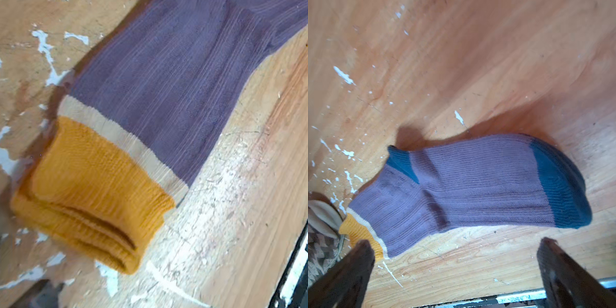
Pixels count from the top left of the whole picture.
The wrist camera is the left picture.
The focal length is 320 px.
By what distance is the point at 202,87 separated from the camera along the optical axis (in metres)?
0.216

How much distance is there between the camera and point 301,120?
24.7cm

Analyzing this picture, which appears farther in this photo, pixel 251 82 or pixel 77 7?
pixel 251 82

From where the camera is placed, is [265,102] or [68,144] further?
[265,102]

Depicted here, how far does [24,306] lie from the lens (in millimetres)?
89

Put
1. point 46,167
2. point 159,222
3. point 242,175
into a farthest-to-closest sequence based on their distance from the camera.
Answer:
1. point 242,175
2. point 159,222
3. point 46,167

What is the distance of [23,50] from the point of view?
0.199 meters

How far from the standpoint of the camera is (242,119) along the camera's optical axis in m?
0.234

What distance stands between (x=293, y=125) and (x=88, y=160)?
0.159 m

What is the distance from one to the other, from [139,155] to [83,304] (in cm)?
8.2

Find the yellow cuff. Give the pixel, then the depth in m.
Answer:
(91, 192), 0.189 m

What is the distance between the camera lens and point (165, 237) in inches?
8.39

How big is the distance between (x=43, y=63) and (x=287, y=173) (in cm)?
18.5

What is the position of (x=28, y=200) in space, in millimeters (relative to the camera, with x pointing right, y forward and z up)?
(-63, 183, -21)

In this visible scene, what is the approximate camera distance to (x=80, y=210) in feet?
0.608

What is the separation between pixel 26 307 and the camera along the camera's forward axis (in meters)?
0.089

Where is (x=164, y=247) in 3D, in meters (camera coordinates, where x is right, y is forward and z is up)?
(0.009, 0.212, -0.053)

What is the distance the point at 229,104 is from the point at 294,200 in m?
0.089
